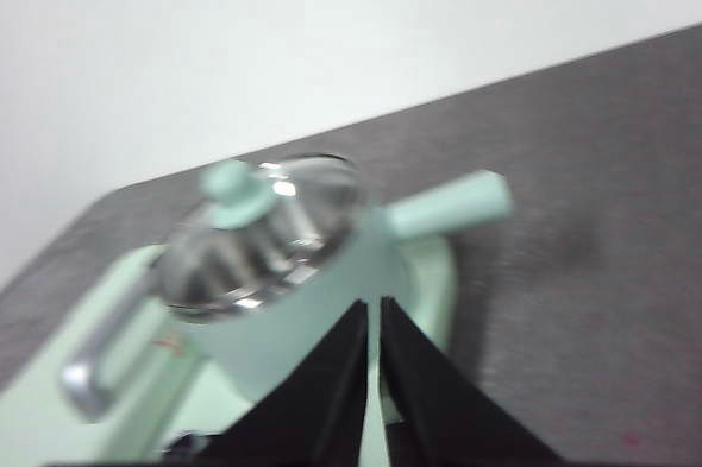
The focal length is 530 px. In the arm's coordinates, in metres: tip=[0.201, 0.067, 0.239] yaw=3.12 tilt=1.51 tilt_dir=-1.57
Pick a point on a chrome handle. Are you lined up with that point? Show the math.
Chrome handle: at (80, 379)
Going straight down, the gripper lands: below the image
Gap right in the image ≈ -0.244 m
Gap up in the image ≈ 0.160 m
Image right, in the arm's axes = (cos(yaw), sin(yaw)) = (cos(3.12), sin(3.12)) = (-1.000, 0.022)
Image up, in the arm's axes = (-sin(yaw), cos(yaw)) = (-0.022, -1.000)
Move = gap right · image right + gap up · image up = -0.244 · (-1.000, 0.022) + 0.160 · (-0.022, -1.000) = (0.240, -0.165) m
Target = tip + move = (0.201, 0.067) + (0.240, -0.165) = (0.441, -0.098) m
Length of the move = √(0.240² + (-0.165)²) = 0.291 m
Lined up (within 0.02 m)? 0.291 ≥ 0.02, so no
